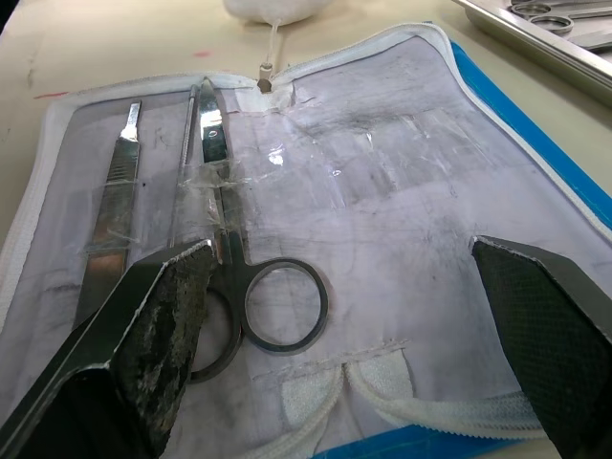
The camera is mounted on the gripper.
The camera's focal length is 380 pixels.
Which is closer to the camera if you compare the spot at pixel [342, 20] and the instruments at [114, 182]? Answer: the instruments at [114, 182]
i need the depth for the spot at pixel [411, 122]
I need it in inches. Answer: 5.4in
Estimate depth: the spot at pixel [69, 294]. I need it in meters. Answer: 0.099m
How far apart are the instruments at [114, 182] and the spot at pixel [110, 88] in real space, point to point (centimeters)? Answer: 6.3cm
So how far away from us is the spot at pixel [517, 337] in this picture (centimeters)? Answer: 7.8cm
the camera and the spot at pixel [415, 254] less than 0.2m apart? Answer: yes
